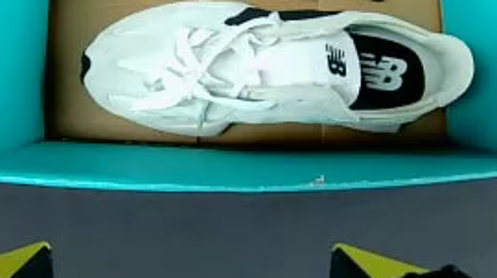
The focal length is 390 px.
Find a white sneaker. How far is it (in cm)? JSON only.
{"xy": [188, 67], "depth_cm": 24.5}
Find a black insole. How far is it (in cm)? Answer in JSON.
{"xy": [392, 67], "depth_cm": 28.8}
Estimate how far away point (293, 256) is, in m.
0.344
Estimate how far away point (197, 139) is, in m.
0.334
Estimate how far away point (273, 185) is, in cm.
18.9
